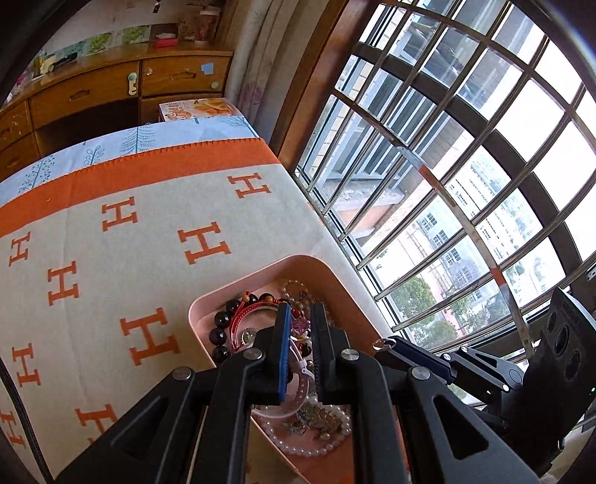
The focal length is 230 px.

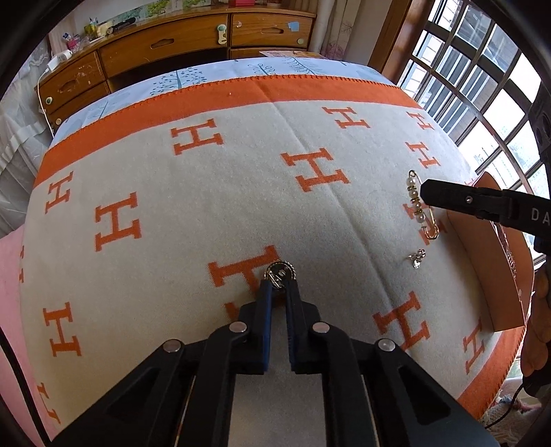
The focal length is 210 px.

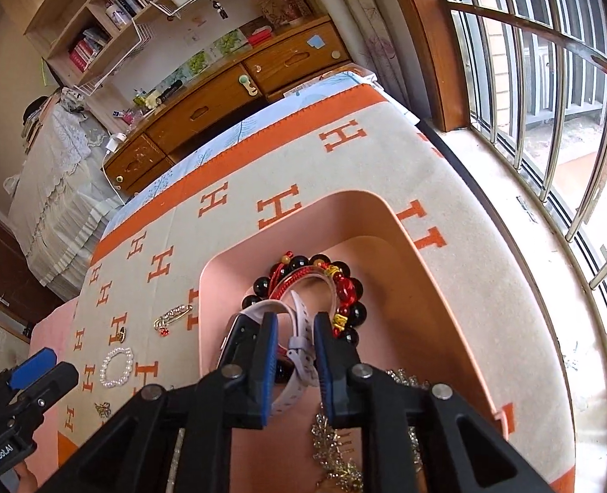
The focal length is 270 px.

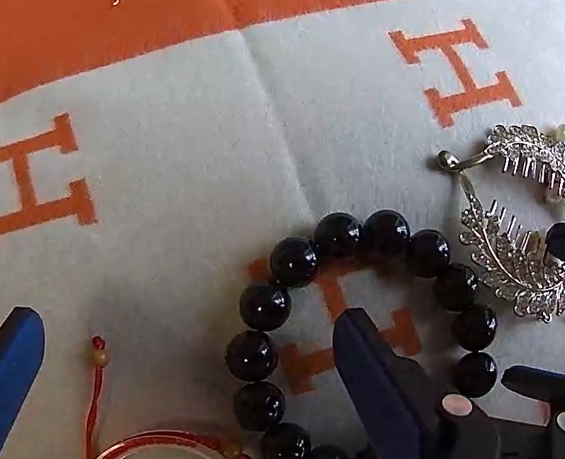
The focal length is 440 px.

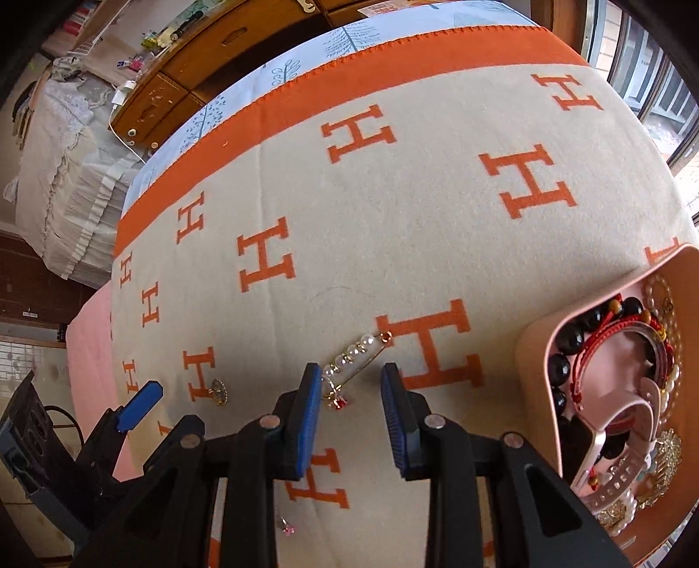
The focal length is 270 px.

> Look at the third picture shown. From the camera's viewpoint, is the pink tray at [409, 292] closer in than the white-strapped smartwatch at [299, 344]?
No.
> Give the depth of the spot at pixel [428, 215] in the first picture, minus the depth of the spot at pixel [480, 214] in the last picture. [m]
0.365 m.
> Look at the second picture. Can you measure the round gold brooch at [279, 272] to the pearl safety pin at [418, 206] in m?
Approximately 0.111 m.
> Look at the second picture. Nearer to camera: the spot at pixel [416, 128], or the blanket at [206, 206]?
The blanket at [206, 206].
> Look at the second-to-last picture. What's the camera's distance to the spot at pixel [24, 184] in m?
Approximately 0.135 m.
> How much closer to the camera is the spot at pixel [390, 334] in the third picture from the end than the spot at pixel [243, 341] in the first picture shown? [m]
0.046 m.
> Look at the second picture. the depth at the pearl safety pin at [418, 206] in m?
Approximately 0.128 m.
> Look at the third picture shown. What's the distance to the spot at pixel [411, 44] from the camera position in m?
Approximately 0.563 m.
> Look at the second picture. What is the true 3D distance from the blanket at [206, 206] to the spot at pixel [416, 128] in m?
Approximately 0.319 m.
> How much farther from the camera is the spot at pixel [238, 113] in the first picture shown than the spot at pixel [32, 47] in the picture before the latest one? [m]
0.456 m.
